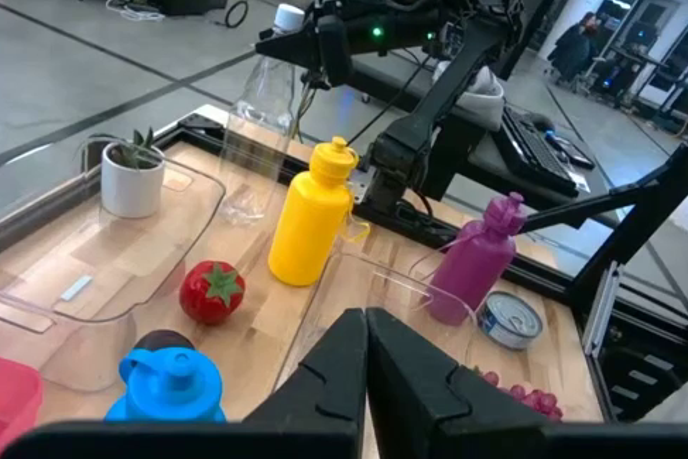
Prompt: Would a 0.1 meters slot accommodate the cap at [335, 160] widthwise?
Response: yes

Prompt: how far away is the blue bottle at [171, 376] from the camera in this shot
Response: approx. 22.0 centimeters

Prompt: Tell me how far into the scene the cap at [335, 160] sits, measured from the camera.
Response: approx. 50.1 centimeters

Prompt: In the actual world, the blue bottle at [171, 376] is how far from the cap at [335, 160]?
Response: approx. 33.3 centimeters

